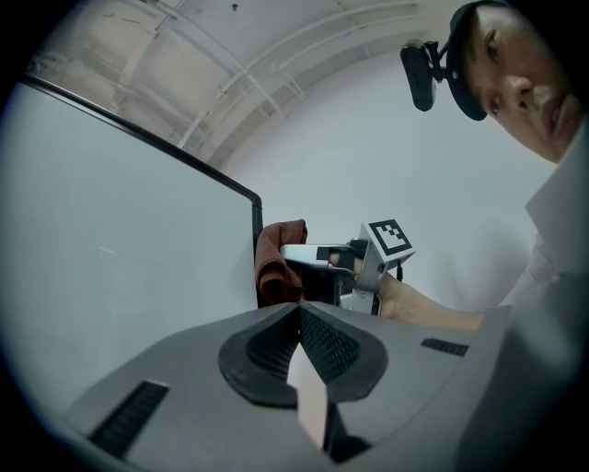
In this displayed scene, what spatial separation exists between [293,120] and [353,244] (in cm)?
131.8

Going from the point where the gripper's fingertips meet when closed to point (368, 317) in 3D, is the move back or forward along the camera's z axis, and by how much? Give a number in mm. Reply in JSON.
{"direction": "back", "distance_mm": 38}

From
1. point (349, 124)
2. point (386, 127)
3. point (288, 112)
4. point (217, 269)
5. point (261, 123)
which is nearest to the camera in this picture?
point (217, 269)

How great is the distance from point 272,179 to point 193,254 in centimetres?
78.8

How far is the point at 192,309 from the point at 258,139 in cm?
160.9

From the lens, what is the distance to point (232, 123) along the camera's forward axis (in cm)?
127.3

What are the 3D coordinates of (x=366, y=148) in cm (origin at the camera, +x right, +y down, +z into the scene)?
(30.9, -37.8, 51.9)

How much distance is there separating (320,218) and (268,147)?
2.962 feet

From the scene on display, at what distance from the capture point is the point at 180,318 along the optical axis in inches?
3.39

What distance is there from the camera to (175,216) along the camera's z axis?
11.8cm

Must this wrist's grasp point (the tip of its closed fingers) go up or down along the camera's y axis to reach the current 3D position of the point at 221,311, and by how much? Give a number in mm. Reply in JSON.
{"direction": "down", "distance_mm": 26}

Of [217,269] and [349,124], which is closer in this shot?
[217,269]

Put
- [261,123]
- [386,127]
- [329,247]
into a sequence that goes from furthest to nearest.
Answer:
[261,123], [386,127], [329,247]

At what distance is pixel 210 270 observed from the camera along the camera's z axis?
0.129 meters

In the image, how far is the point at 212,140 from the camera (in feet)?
4.501

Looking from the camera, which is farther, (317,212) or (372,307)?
(317,212)

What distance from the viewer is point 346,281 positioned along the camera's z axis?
6.46 inches

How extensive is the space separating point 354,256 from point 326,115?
1.056 metres

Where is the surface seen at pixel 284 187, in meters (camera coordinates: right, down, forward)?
(-0.063, -0.251, 0.721)

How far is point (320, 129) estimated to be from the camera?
2.456ft

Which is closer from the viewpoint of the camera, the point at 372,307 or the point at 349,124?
the point at 372,307

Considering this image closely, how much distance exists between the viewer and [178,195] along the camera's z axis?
0.416 ft

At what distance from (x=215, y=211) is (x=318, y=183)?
51.7cm

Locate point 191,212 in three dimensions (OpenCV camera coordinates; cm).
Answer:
(-11.9, -2.5, 13.6)

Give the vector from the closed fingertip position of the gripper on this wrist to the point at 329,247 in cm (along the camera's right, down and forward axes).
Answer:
(3.3, -3.7, 6.2)

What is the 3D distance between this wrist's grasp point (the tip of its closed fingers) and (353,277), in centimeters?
7.8

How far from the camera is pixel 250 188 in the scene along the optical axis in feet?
3.082
